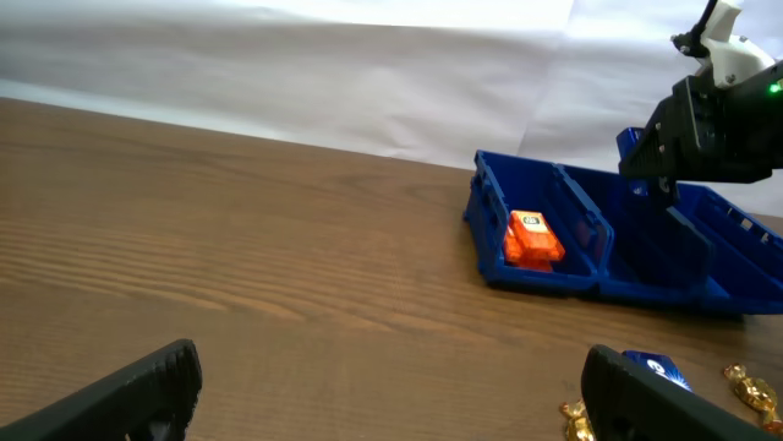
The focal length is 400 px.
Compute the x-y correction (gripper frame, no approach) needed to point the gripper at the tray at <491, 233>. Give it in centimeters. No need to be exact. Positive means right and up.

[9, -11]

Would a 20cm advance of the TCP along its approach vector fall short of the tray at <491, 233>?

yes

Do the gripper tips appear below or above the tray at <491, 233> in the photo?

below

